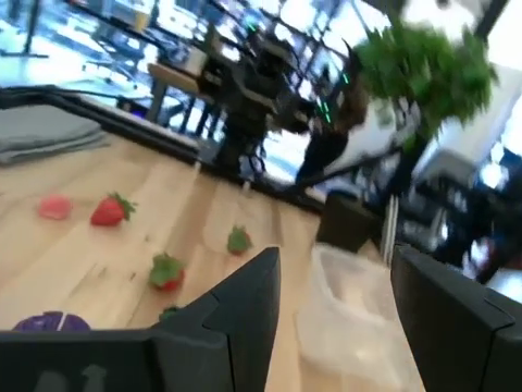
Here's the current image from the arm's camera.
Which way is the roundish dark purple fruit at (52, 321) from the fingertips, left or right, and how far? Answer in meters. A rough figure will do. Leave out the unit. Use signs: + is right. -0.17
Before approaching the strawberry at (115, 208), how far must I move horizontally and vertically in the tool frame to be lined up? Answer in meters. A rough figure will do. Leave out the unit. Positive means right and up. -0.23, -0.09
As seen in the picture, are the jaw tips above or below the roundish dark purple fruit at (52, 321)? above
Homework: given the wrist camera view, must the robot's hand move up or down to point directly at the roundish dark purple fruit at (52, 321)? down
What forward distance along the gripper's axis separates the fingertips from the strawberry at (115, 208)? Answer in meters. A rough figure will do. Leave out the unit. 0.28
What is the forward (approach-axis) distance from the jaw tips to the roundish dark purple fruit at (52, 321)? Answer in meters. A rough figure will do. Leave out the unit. 0.08
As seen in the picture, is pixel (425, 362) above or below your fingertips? below
